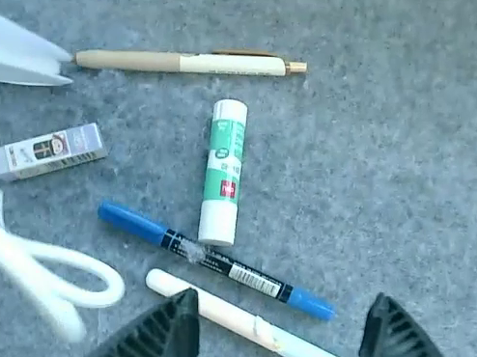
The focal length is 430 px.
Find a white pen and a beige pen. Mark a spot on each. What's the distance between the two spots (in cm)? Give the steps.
White pen: at (261, 329), depth ≈ 22.6 cm
Beige pen: at (187, 61), depth ≈ 26.5 cm
Offset in the image plane ≈ 15.9 cm
Depth offset = 26.5 − 22.6 = 3.9 cm
Straight-line distance = √(offset in the image plane² + depth offset²) = √(15.9² + 3.9²) = 16.4 cm
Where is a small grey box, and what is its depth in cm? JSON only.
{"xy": [47, 151], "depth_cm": 24.2}
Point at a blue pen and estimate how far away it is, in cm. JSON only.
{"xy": [215, 262], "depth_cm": 23.6}
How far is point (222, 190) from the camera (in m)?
0.237
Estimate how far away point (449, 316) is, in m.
0.242
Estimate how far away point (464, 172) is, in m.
0.261
